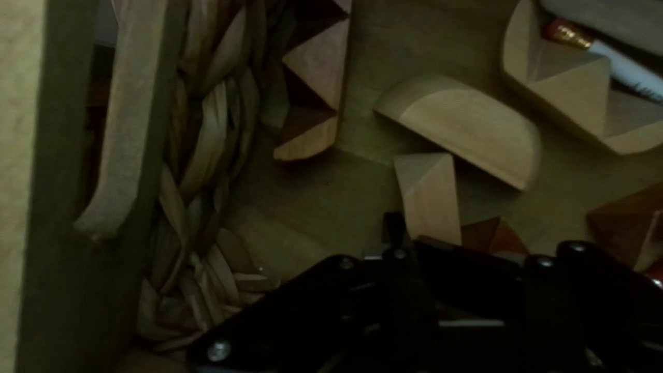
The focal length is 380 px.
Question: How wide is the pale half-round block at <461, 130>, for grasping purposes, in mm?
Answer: 24

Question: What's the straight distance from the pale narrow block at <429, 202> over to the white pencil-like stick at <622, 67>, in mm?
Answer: 86

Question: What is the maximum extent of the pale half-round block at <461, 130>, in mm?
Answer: 62

